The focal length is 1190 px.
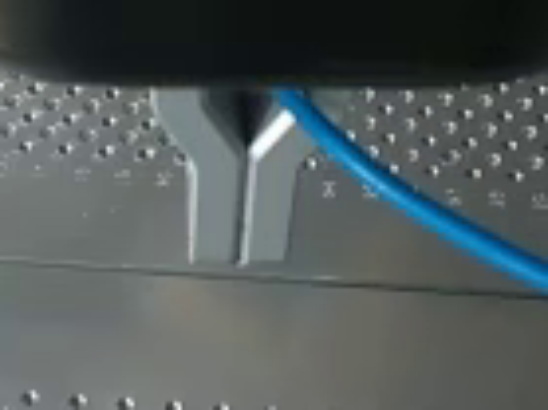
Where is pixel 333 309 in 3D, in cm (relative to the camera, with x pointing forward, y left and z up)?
(53.6, -2.6, -4.6)

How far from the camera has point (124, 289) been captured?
1.743ft

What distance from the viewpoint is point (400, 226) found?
1.873 feet

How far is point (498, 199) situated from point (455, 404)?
118 millimetres

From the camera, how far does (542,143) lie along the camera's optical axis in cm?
61.3

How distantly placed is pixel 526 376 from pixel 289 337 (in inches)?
3.96

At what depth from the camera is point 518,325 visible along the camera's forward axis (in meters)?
0.541

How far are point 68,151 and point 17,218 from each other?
0.048 meters

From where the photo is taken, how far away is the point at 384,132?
23.91 inches

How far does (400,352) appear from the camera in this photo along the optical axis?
1.724 feet

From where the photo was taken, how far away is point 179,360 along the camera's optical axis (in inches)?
20.10

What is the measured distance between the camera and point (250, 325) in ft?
1.726

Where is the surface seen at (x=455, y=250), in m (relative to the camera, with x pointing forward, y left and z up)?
(0.565, -0.083, -0.021)

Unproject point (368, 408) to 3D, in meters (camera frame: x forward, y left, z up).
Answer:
(0.507, -0.039, -0.084)

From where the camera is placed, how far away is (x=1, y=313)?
516 millimetres
